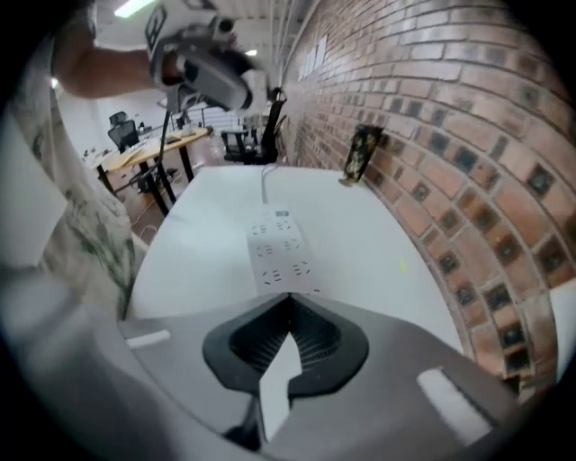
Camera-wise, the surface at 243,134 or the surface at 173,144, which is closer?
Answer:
surface at 173,144
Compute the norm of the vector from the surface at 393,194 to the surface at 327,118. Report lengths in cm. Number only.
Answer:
71.6
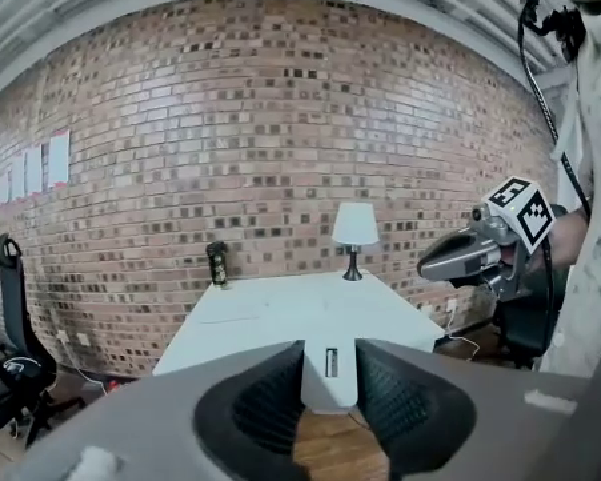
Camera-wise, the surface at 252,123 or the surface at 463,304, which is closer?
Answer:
surface at 252,123
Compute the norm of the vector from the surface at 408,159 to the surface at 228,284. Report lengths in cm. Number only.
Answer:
105.7
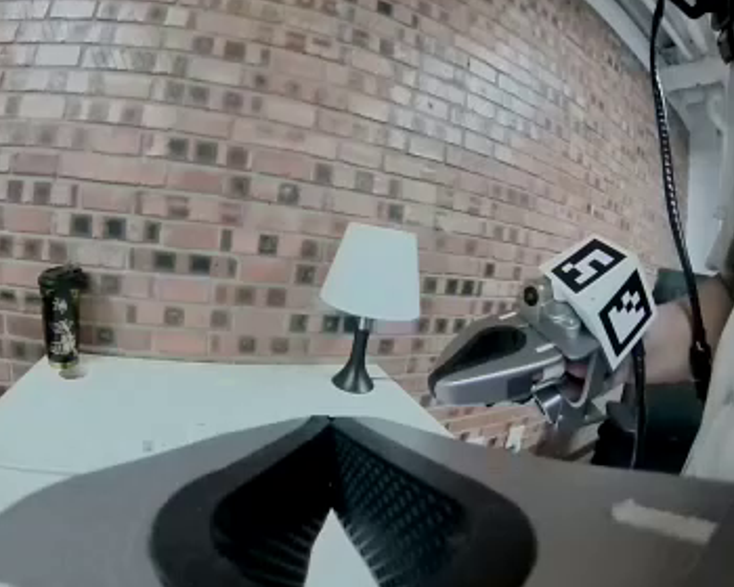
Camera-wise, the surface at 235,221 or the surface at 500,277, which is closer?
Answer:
surface at 235,221
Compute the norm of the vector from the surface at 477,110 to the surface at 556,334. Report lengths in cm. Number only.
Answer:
82.8
